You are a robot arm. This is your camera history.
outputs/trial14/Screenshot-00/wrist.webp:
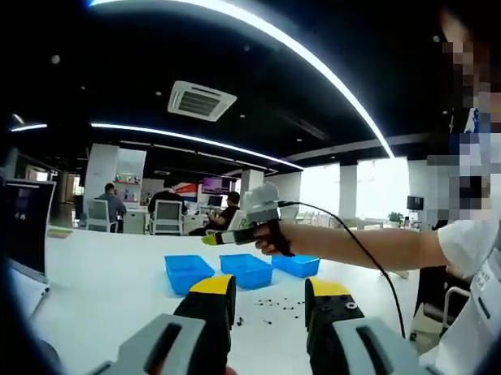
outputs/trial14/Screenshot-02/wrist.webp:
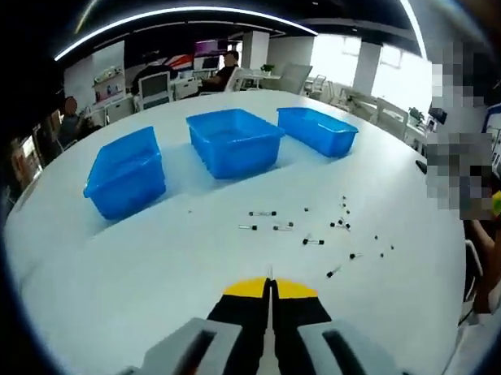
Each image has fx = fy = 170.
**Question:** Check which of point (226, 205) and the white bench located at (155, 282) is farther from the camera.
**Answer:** Point (226, 205), by depth.

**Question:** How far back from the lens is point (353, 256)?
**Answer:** It's 0.15 m away.

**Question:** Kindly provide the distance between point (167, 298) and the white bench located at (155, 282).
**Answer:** Just about 0.02 m.

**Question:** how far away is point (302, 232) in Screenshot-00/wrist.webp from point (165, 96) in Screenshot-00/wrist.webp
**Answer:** Approximately 2.84 m.

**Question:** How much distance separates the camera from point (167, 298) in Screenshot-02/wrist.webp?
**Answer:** Depth: 0.12 m.

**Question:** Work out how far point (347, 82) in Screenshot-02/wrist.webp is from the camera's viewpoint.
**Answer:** I'd estimate 3.15 m.

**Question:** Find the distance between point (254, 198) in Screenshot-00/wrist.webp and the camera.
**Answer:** Roughly 0.34 m from the viewpoint.

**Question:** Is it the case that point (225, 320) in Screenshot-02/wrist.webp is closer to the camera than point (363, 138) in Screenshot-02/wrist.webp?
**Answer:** Yes

